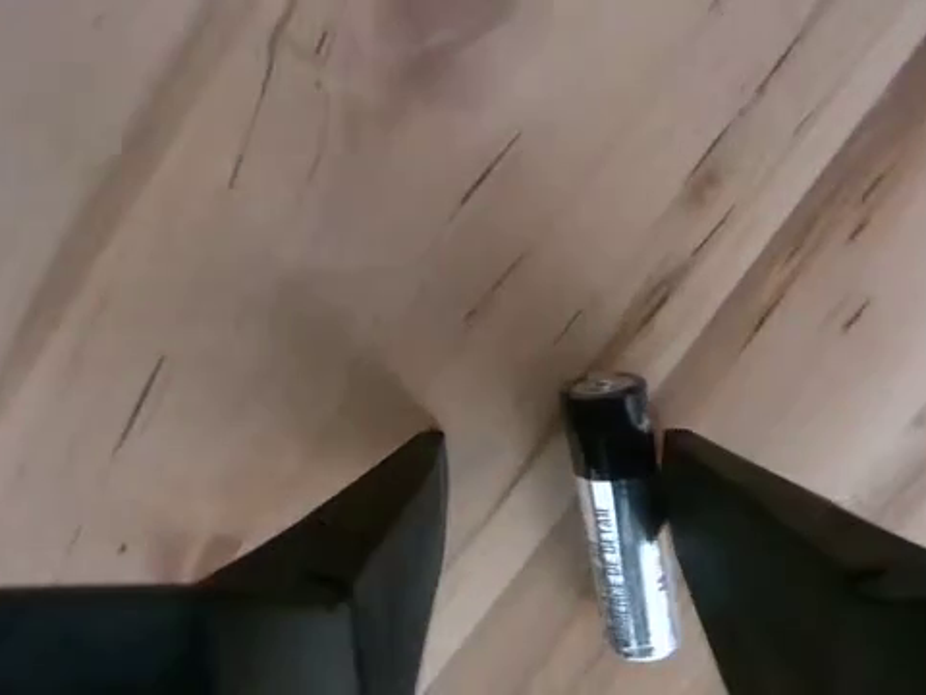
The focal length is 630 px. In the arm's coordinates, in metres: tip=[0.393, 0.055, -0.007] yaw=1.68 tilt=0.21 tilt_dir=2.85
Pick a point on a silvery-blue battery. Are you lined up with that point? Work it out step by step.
Silvery-blue battery: pixel (610, 431)
Going straight down, the gripper lands at: (562, 457)
Offset right in the picture ~ 0.006 m
Offset up in the picture ~ 0.007 m
Picture right, in the arm's axes = (cos(yaw), sin(yaw)) = (cos(1.68), sin(1.68)) = (-0.109, 0.994)
Picture up, in the arm's axes = (-sin(yaw), cos(yaw)) = (-0.994, -0.109)
Move = offset right * picture right + offset up * picture up = 0.006 * (-0.109, 0.994) + 0.007 * (-0.994, -0.109) = (-0.008, 0.005) m
New position = tip + move = (0.393, 0.055) + (-0.008, 0.005) = (0.385, 0.060) m
Distance to move = sqrt((-0.008)**2 + 0.005**2) = 0.009 m
Lined up (within 0.02 m)? 0.009 < 0.02, so yes
